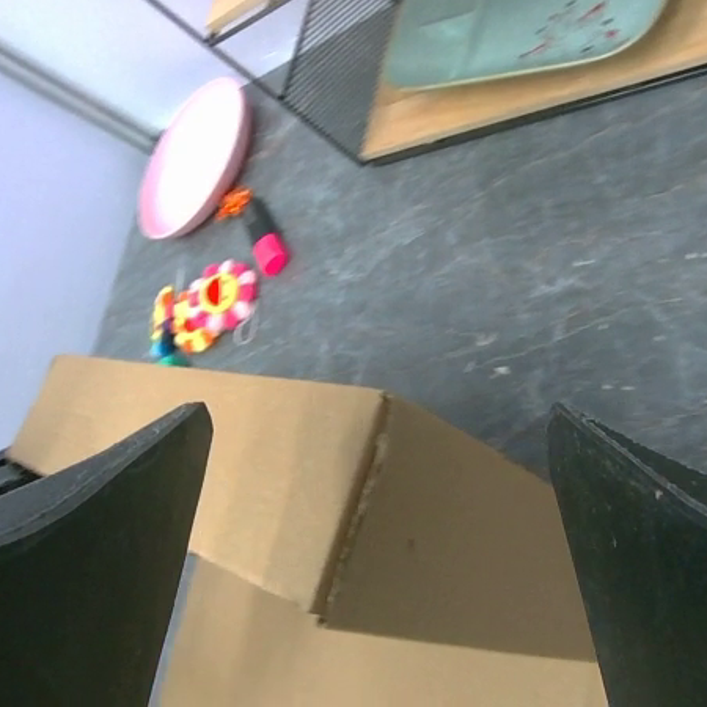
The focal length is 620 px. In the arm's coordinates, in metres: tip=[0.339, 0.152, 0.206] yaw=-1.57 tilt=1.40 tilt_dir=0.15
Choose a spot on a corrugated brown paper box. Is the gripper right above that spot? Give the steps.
Corrugated brown paper box: at (382, 566)
Where the gripper would land: (653, 522)
Gap right in the picture ≈ -0.017 m
Gap up in the picture ≈ -0.031 m
Picture right, in the arm's axes = (cos(yaw), sin(yaw)) = (cos(-1.57), sin(-1.57)) = (0.001, -1.000)
Picture up, in the arm's axes = (-sin(yaw), cos(yaw)) = (1.000, 0.001)
Move = gap right × picture right + gap up × picture up = -0.017 × (0.001, -1.000) + (-0.031) × (1.000, 0.001) = (-0.031, 0.017) m
Target = tip + move = (0.339, 0.152) + (-0.031, 0.017) = (0.308, 0.169) m
Distance to move = √((-0.031)² + 0.017²) = 0.035 m
Lined up (within 0.02 m)? 0.035 ≥ 0.02, so no
